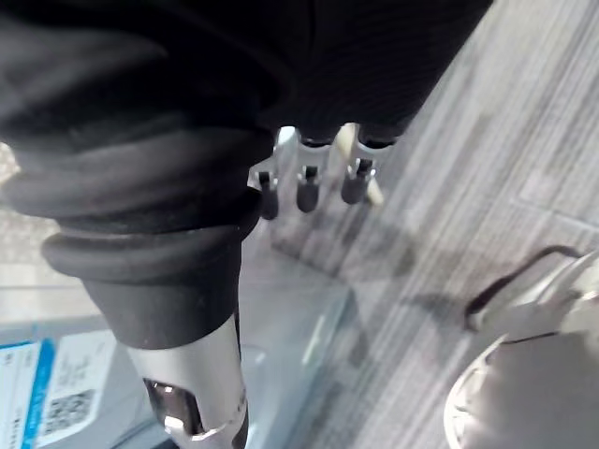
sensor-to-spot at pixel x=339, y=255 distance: 0.620 meters.
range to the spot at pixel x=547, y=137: 0.483 meters.
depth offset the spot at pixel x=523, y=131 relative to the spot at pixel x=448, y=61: 0.429 meters.
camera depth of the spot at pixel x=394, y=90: 0.071 meters.
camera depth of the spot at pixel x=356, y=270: 0.603 meters.
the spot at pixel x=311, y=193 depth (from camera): 0.188 meters.
